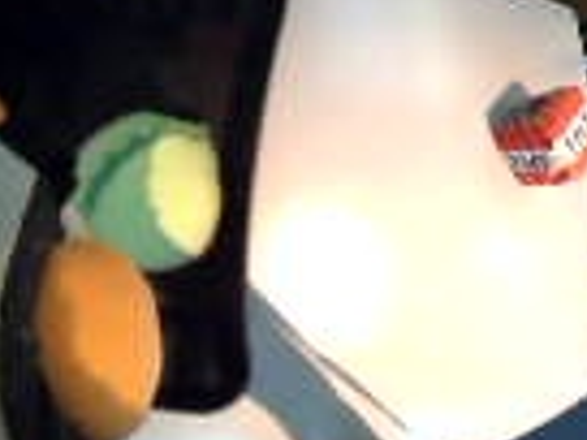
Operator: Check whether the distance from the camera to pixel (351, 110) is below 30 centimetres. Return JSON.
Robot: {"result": false}
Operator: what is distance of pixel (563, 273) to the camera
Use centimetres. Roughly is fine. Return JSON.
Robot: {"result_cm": 44}
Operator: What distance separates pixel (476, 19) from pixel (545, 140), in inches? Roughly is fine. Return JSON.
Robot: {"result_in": 9}
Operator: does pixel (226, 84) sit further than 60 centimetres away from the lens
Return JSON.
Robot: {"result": false}
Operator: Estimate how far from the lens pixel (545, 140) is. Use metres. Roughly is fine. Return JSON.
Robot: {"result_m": 0.32}
